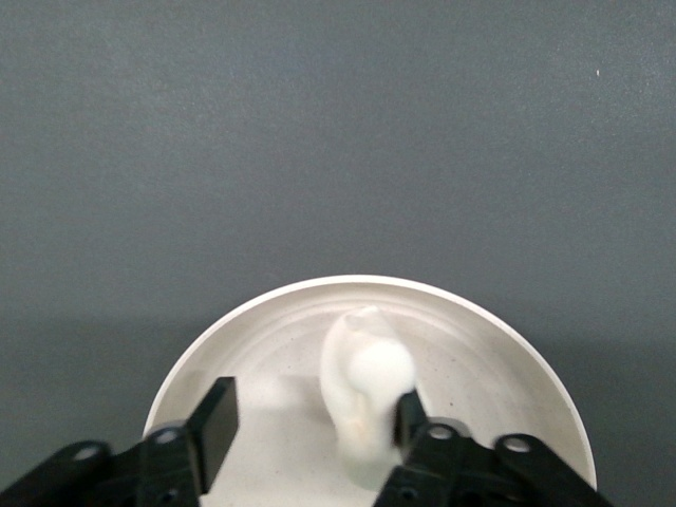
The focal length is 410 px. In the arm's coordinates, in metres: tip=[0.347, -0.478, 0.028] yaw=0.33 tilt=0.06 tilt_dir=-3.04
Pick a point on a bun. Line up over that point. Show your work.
Bun: at (363, 397)
Where the gripper would land: (323, 385)
Error right in the image ≈ 0.019 m
Error up in the image ≈ 0.012 m (measured parallel to the ground, though from here the point appears below the landing spot)
Image right, in the arm's axes = (cos(yaw), sin(yaw)) = (cos(0.33), sin(0.33)) = (0.946, 0.324)
Image up, in the arm's axes = (-sin(yaw), cos(yaw)) = (-0.324, 0.946)
Move = error right * image right + error up * image up = 0.019 * (0.946, 0.324) + 0.012 * (-0.324, 0.946) = (0.014, 0.018) m
New position = tip + move = (0.347, -0.478) + (0.014, 0.018) = (0.361, -0.460) m
Length of the move = sqrt(0.014^2 + 0.018^2) = 0.023 m
Already lined up (within 0.02 m)? 0.023 >= 0.02, so no
